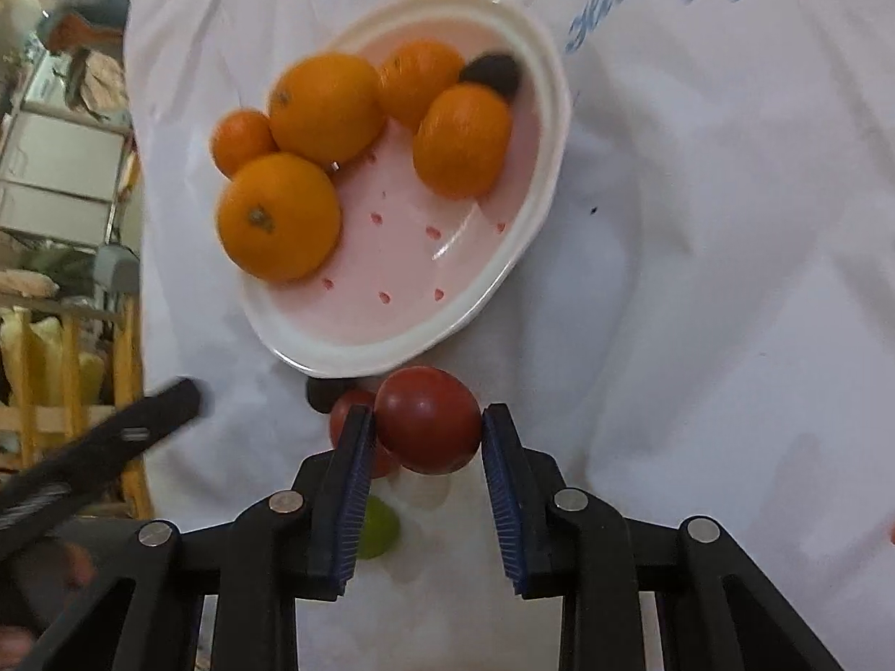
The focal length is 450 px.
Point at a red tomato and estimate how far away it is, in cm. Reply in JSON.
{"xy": [428, 416], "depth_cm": 11.6}
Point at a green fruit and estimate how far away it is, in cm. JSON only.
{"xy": [380, 530], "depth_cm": 16.8}
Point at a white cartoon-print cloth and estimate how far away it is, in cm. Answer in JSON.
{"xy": [761, 318], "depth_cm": 10.9}
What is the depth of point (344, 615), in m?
0.17
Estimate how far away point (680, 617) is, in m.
0.05
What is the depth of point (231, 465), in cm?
23.4
